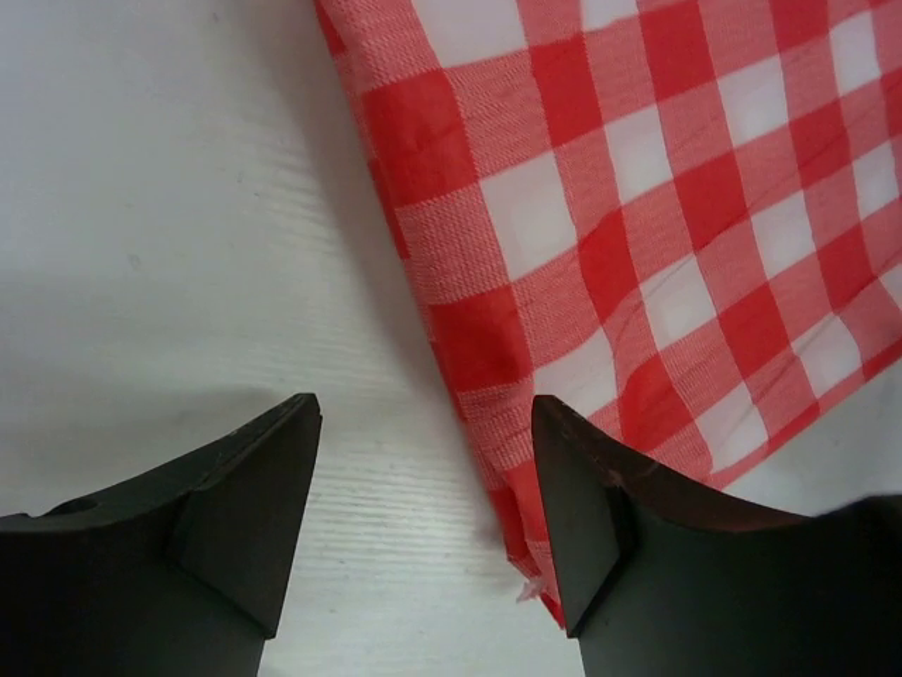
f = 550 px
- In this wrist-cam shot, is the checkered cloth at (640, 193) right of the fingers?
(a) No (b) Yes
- (b)
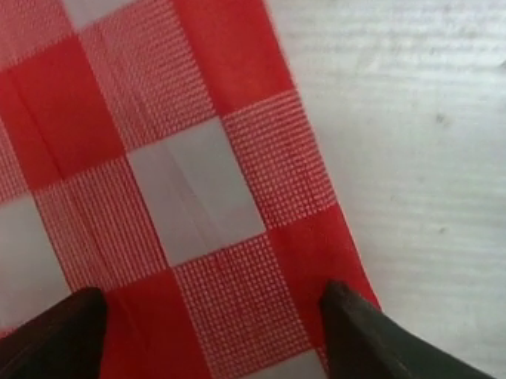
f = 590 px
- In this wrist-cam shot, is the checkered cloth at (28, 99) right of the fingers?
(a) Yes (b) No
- (b)
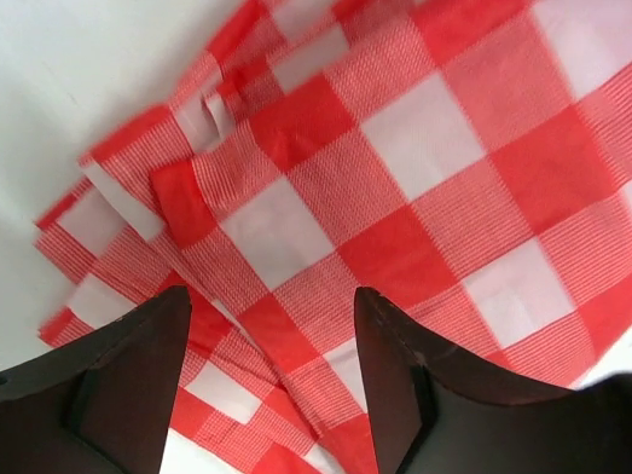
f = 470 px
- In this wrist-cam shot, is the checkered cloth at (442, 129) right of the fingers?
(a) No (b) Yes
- (b)
